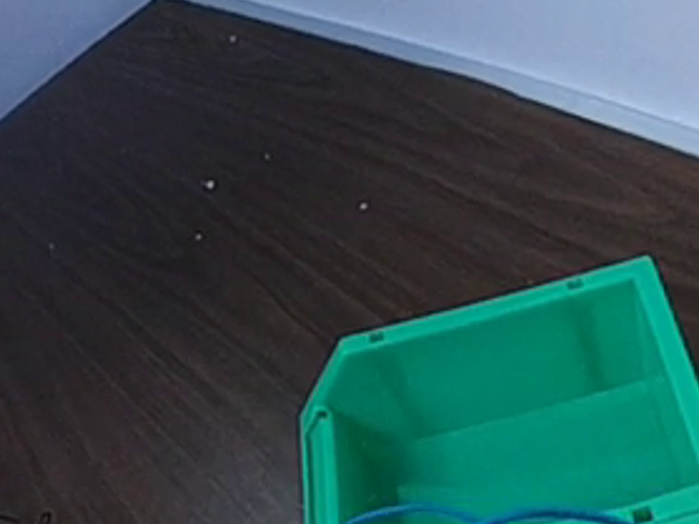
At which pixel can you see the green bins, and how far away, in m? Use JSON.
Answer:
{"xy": [502, 412], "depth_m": 0.402}

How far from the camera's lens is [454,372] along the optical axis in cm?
38.1

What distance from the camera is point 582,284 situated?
35.3cm

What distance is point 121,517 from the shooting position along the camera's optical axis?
0.450 metres

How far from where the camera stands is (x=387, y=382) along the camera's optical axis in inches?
15.16

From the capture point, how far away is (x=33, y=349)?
575mm

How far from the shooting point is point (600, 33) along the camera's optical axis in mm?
522

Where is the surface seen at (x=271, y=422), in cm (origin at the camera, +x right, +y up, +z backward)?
(-4.3, -8.8, -46.2)

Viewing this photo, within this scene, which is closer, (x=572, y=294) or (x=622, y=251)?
(x=572, y=294)

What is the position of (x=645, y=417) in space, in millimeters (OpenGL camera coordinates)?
(139, -74, -379)

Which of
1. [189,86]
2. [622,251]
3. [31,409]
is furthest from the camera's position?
[189,86]

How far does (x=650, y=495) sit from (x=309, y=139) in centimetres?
37.5

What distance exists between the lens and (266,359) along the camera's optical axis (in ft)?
1.616

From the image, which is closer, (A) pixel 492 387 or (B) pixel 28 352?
(A) pixel 492 387

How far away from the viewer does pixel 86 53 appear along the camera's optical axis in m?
0.883

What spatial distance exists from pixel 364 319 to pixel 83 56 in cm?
55.4

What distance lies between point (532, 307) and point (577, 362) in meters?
0.045

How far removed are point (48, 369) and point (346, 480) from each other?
10.67 inches
